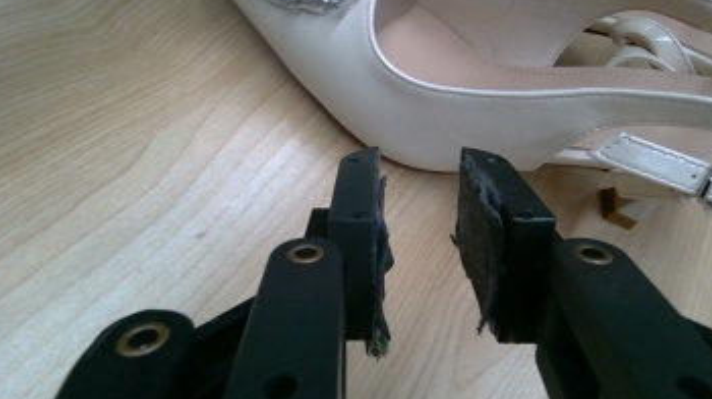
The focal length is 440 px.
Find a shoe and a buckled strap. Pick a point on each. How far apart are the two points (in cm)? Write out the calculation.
Shoe: at (444, 21), depth ≈ 19.5 cm
Buckled strap: at (710, 182), depth ≈ 12.6 cm
Difference in the image plane ≈ 9.7 cm
Depth difference = 19.5 − 12.6 = 6.9 cm
Straight-line distance = √(difference in the image plane² + depth difference²) = √(9.7² + 6.9²) = 11.9 cm
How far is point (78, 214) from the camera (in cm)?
13.1
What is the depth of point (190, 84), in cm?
16.0
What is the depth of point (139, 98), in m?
0.152
